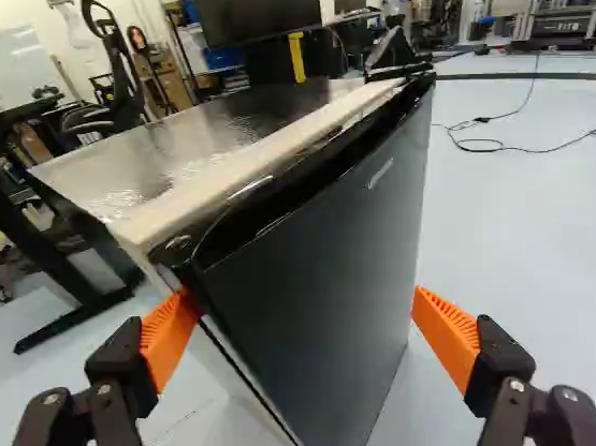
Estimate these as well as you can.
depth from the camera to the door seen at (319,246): 237 millimetres
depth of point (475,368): 106 millimetres
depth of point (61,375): 1016 millimetres
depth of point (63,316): 1209 millimetres
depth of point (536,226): 1137 millimetres
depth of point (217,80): 4816 millimetres
